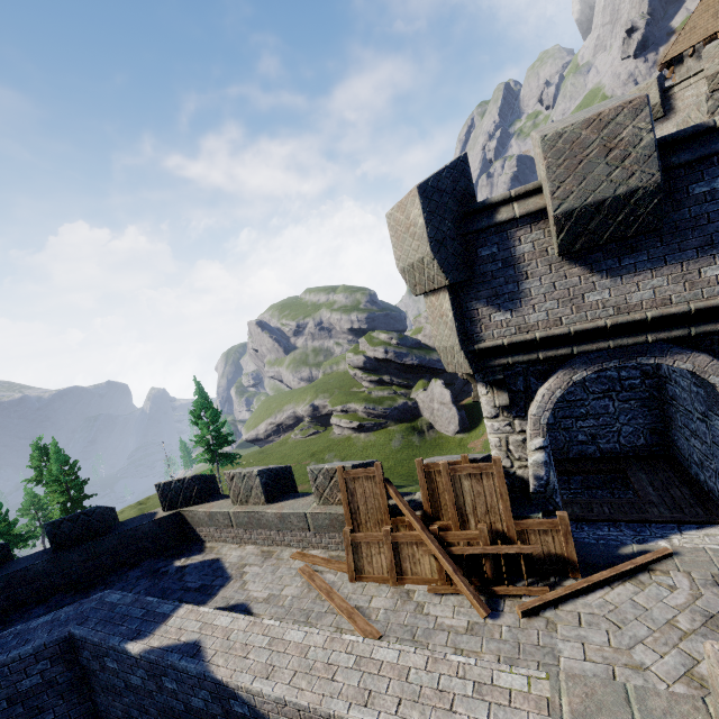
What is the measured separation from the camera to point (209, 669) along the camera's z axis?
204 inches

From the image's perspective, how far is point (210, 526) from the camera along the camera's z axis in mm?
10750

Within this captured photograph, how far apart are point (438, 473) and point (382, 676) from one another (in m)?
3.72

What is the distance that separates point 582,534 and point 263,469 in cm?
789

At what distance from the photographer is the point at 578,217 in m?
5.45

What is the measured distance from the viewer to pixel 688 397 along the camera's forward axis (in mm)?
7844

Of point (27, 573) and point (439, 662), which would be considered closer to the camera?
point (439, 662)

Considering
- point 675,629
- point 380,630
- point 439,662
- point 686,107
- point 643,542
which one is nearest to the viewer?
point 439,662

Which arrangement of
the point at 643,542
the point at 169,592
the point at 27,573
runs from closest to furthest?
the point at 643,542, the point at 169,592, the point at 27,573

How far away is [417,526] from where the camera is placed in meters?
7.23

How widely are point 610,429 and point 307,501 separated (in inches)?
341

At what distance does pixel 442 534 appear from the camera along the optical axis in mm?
7117

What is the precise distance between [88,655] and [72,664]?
0.54 metres

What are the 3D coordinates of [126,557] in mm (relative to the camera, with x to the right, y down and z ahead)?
(-6971, 5929, 10750)

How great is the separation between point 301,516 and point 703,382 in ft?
29.0

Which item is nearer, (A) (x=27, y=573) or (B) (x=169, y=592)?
(B) (x=169, y=592)

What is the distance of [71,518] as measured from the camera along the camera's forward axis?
34.1 feet

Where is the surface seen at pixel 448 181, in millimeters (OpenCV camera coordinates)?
(1599, -3189, 6438)

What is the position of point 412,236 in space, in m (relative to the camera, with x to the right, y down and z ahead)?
(1.00, -2.30, 6.71)

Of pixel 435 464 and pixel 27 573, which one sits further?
pixel 27 573

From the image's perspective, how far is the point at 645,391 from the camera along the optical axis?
959 centimetres

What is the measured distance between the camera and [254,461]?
193 feet

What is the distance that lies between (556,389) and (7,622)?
14511mm
